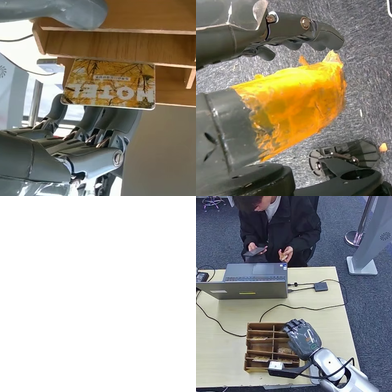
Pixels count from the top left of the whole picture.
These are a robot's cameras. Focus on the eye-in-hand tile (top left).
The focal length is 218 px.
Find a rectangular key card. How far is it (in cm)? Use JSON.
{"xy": [110, 84], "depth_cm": 13.9}
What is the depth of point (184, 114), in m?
0.339
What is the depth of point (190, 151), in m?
0.306
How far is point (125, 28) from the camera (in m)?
0.133
